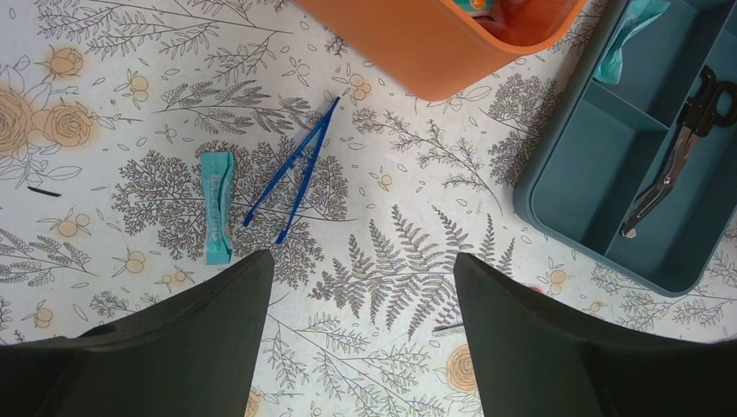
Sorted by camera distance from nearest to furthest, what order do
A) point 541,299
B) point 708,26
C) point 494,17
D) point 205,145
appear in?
point 541,299, point 494,17, point 205,145, point 708,26

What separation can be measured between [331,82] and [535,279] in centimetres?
21.2

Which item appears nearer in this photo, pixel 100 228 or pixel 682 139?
pixel 100 228

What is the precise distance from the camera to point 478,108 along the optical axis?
271 millimetres

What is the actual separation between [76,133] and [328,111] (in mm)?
163

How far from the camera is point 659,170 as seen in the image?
293 millimetres

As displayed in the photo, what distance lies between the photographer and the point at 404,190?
0.270m

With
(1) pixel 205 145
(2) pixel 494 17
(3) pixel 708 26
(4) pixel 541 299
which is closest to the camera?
(4) pixel 541 299

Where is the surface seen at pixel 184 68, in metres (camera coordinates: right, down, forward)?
(-0.122, -0.095, 0.244)

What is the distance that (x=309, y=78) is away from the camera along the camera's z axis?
10.02 inches

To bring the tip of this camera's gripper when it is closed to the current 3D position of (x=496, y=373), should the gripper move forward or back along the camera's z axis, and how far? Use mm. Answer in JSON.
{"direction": "back", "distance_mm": 48}

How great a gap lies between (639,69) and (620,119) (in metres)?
0.042

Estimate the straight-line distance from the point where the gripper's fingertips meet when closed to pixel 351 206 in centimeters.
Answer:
12.0

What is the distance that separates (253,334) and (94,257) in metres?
0.191

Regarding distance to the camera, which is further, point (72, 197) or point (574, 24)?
point (574, 24)

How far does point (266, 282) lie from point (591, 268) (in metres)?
0.265

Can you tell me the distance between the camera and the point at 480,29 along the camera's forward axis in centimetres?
14.0

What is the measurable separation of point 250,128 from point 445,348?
0.705ft

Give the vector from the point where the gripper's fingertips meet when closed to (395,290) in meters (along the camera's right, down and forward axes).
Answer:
(0.021, 0.039, 0.127)

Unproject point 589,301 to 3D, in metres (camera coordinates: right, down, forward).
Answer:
(0.176, 0.072, 0.298)

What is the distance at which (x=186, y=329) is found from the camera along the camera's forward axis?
7.9cm

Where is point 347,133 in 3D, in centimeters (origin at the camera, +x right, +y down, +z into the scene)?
(-1.6, -5.5, 26.1)

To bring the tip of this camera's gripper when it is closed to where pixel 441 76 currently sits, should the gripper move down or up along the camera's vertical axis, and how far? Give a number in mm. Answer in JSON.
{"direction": "up", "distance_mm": 92}

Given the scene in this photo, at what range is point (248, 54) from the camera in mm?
248

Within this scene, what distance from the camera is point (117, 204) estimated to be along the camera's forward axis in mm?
246

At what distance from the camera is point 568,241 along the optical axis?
0.851ft

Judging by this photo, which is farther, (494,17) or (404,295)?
(404,295)
